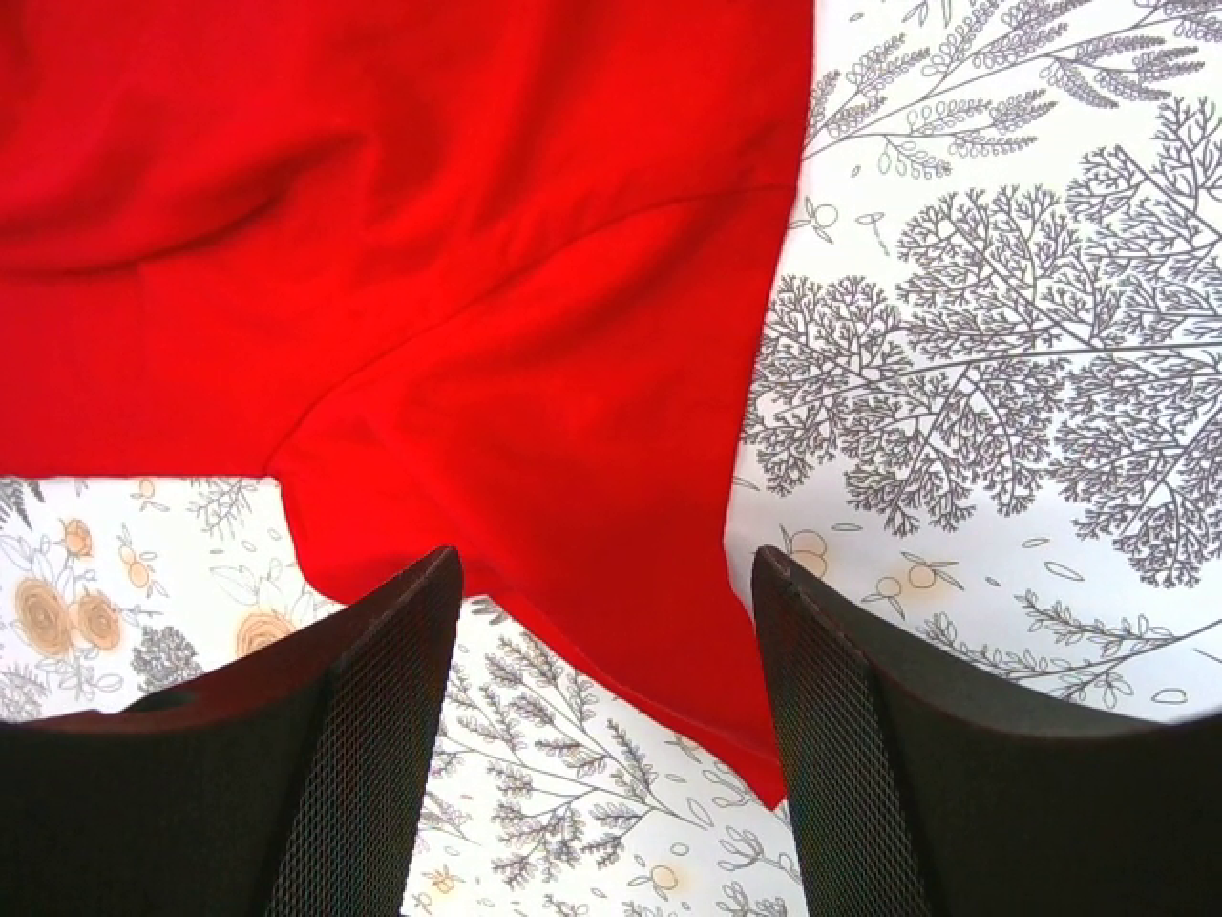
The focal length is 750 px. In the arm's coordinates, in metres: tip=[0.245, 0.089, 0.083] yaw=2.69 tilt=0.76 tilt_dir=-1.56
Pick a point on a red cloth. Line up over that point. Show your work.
Red cloth: pixel (422, 262)
Where the gripper would land: (704, 487)
Offset right in the picture ≈ -0.086 m
Offset up in the picture ≈ 0.064 m
Picture right, in the arm's axes = (cos(yaw), sin(yaw)) = (cos(2.69), sin(2.69)) = (-0.900, 0.436)
Picture up, in the arm's axes = (-sin(yaw), cos(yaw)) = (-0.436, -0.900)
Move = offset right × picture right + offset up × picture up = -0.086 × (-0.900, 0.436) + 0.064 × (-0.436, -0.900) = (0.049, -0.095) m
Goal = tip + move = (0.245, 0.089) + (0.049, -0.095) = (0.294, -0.006) m
Length of the move = √(0.049² + (-0.095)²) = 0.107 m
Lined up already (within 0.02 m)? 0.107 ≥ 0.02, so no
